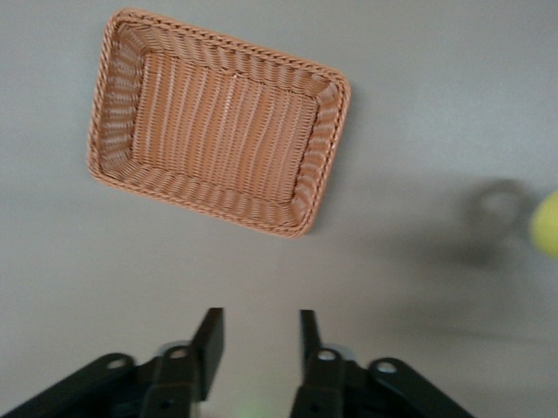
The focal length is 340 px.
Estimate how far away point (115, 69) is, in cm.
47.4
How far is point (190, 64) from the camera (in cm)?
51.0
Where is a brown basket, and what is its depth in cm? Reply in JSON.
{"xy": [218, 125], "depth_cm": 52.9}
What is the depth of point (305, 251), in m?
0.571
